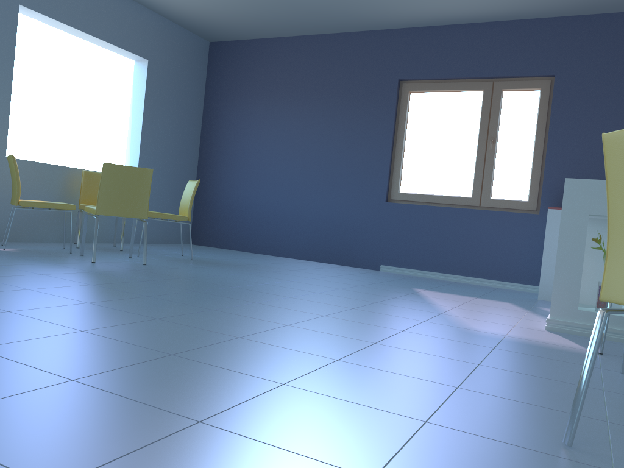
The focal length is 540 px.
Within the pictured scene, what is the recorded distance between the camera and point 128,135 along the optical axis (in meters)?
5.89

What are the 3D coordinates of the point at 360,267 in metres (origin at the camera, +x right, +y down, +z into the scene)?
(0.51, 0.35, 5.68)

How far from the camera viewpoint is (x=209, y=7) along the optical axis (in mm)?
5499

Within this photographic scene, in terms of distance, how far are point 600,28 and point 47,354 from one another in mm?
5043

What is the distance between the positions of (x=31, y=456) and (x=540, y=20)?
5.31 metres

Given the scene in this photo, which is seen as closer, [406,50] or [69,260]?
[69,260]

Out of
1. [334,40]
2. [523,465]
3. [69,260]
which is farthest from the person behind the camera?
[334,40]

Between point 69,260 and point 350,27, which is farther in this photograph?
point 350,27

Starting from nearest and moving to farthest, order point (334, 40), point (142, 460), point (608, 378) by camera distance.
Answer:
point (142, 460), point (608, 378), point (334, 40)

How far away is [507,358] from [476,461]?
106 centimetres

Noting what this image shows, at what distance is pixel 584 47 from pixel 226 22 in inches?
141

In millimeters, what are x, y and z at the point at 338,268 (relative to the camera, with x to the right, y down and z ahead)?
(264, 342, 5374)

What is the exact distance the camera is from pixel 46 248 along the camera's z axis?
14.4ft

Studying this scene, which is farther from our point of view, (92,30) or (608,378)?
(92,30)

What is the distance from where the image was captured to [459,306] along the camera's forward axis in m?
3.40

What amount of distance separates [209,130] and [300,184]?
4.81 feet

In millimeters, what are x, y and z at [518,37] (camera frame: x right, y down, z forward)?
(1922, -1825, 5019)

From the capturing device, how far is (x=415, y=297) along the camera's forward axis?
368 centimetres

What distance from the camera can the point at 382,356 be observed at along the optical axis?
1.87 m

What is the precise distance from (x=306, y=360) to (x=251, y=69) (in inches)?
207

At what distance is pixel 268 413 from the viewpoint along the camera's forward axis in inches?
48.1

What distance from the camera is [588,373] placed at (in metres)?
1.19

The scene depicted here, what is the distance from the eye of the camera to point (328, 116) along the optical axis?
5.89 m
